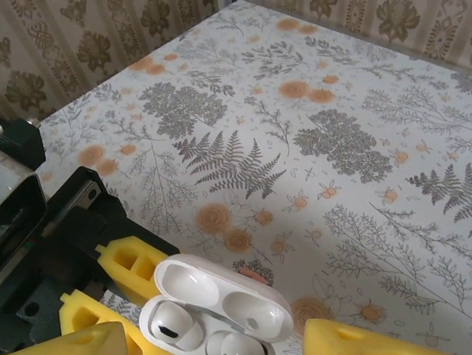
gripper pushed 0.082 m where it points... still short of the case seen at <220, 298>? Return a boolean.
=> False
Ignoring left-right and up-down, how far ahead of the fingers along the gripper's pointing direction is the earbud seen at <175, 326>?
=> Estimated 0.03 m.
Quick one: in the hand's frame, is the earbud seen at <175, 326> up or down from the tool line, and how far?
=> Go 0.03 m down.
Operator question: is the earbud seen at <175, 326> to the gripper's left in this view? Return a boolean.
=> True
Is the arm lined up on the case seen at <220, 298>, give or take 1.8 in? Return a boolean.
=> True
